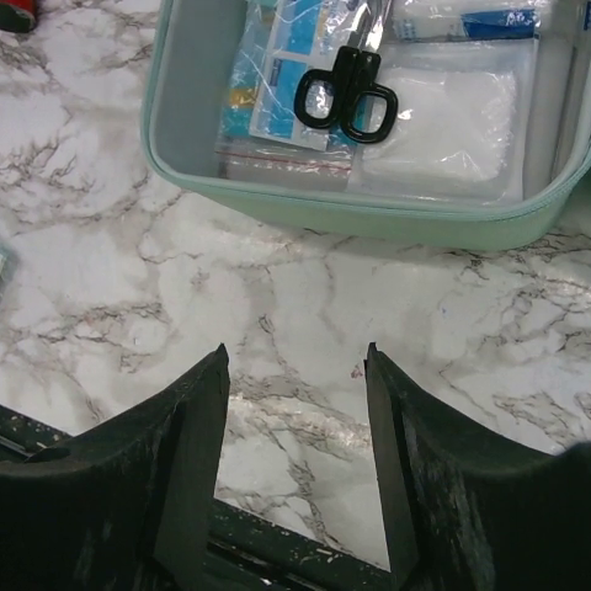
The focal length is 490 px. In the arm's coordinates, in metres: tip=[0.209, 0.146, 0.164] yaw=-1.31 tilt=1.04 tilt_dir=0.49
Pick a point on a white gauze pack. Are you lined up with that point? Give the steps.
White gauze pack: pixel (453, 147)
Going straight down, the gripper lands at: (398, 359)
Error right in the picture ≈ 0.040 m
Error up in the picture ≈ 0.112 m
Picture right, in the arm's axes = (cos(yaw), sin(yaw)) = (cos(-1.31), sin(-1.31)) = (0.258, -0.966)
Picture up, in the arm's axes = (-sin(yaw), cos(yaw)) = (0.966, 0.258)
Move = error right * picture right + error up * picture up = 0.040 * (0.258, -0.966) + 0.112 * (0.966, 0.258) = (0.119, -0.010) m
Target = tip + move = (0.209, 0.146) + (0.119, -0.010) = (0.328, 0.136) m
Distance to move = sqrt(0.119^2 + (-0.010)^2) = 0.119 m
Lined up (within 0.02 m)? 0.119 >= 0.02, so no
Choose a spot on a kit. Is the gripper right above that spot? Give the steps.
Kit: pixel (431, 122)
Going straight down, the gripper lands at: (398, 359)
Error right in the picture ≈ 0.029 m
Error up in the picture ≈ 0.129 m
Picture right, in the arm's axes = (cos(yaw), sin(yaw)) = (cos(-1.31), sin(-1.31)) = (0.258, -0.966)
Picture up, in the arm's axes = (-sin(yaw), cos(yaw)) = (0.966, 0.258)
Move = error right * picture right + error up * picture up = 0.029 * (0.258, -0.966) + 0.129 * (0.966, 0.258) = (0.132, 0.005) m
Target = tip + move = (0.209, 0.146) + (0.132, 0.005) = (0.341, 0.151) m
Distance to move = sqrt(0.132^2 + 0.005^2) = 0.132 m
Lined up (within 0.02 m)? 0.132 >= 0.02, so no
